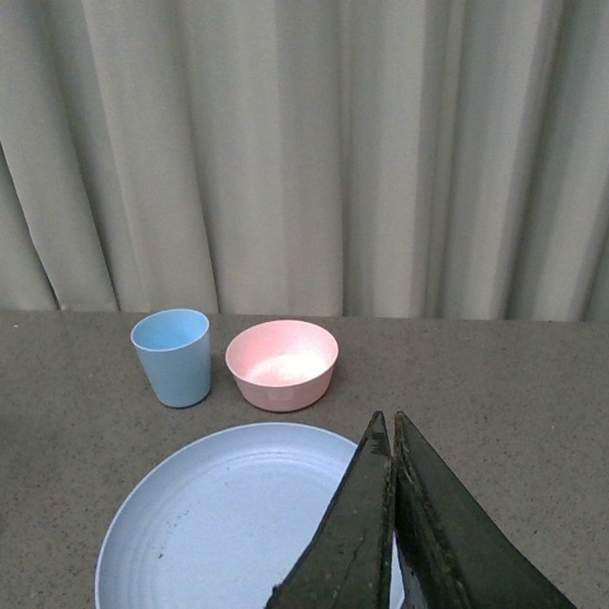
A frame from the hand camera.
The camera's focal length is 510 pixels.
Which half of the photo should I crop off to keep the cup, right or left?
Right
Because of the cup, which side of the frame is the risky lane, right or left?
Left
